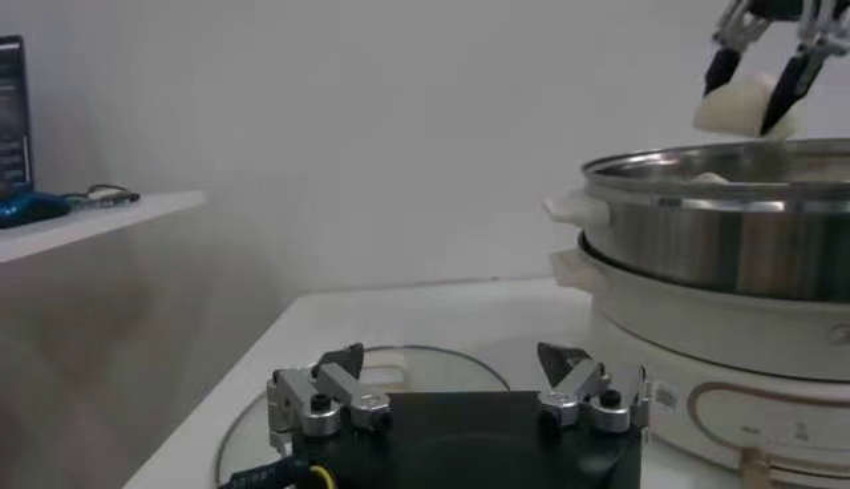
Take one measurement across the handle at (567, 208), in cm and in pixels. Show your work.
Physical size ~ 5.2 cm
Endpoints: (545, 208), (608, 208)
Apparent size = 608 - 545 = 63 px
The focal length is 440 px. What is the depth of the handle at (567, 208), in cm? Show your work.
Distance from the camera = focal length * physical size / apparent size = 440 * 5.2 / 63 = 36.3 cm
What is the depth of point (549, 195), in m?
0.720
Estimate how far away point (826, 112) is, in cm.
64.7
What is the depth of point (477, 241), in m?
0.752
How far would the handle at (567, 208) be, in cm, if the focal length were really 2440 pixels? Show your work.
Distance from the camera = focal length * physical size / apparent size = 2440 * 5.2 / 63 = 201.4 cm
